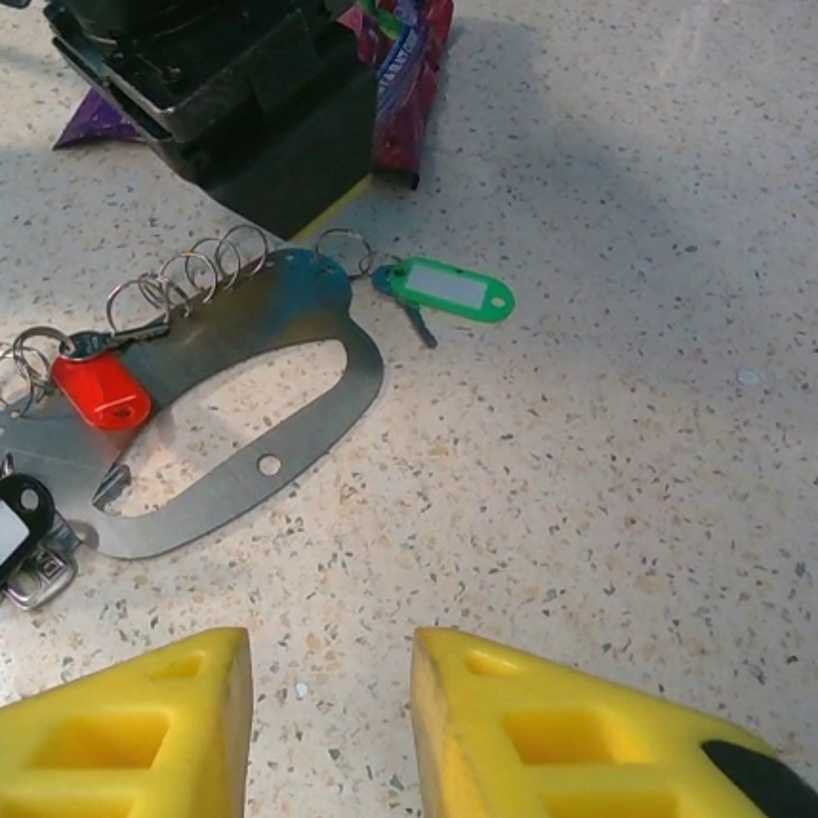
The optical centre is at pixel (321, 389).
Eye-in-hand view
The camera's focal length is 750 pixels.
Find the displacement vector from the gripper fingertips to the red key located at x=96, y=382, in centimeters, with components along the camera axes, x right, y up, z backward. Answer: [-7.7, 3.7, -15.8]
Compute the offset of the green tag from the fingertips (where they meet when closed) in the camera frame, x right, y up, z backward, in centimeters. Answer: [3.8, 7.6, -19.7]
